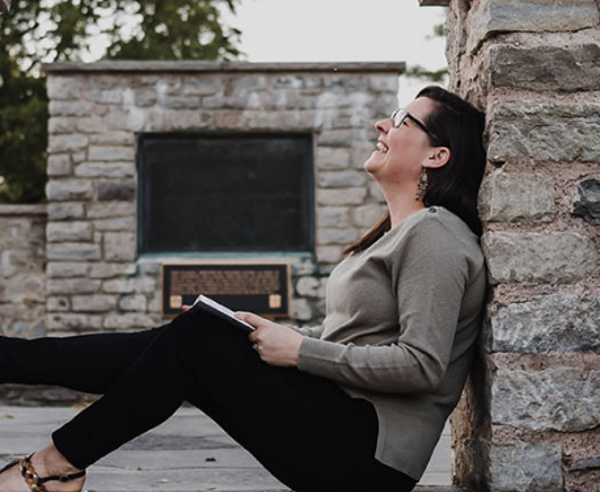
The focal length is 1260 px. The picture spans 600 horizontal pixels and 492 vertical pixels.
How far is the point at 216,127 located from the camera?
8827mm

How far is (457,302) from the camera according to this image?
10.1ft

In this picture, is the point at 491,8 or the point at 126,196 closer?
the point at 491,8

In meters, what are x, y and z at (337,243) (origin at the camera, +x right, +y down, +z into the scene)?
(0.26, -0.02, 8.85)

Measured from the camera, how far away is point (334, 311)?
3.25 m

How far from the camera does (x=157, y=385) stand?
9.98 ft

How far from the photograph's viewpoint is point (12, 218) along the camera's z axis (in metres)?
9.15

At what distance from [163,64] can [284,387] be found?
6045 mm

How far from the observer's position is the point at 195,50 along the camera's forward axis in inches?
584

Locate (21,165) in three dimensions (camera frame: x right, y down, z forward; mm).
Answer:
(-3410, -975, 15247)

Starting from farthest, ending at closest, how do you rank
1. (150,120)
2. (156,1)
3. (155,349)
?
(156,1) > (150,120) > (155,349)

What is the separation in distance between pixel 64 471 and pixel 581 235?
1.41 m

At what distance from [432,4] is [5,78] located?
1178 centimetres

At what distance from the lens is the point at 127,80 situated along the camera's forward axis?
29.1ft

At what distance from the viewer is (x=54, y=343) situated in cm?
316

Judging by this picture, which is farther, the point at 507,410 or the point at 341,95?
the point at 341,95

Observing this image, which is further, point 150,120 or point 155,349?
point 150,120

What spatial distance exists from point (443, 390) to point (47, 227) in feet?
20.3

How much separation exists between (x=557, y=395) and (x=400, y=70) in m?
6.30

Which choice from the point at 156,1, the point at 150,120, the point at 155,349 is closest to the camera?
the point at 155,349

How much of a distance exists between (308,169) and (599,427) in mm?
5932

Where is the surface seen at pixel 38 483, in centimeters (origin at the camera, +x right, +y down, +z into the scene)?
(-65, 59, 317)

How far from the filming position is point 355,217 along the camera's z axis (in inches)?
351
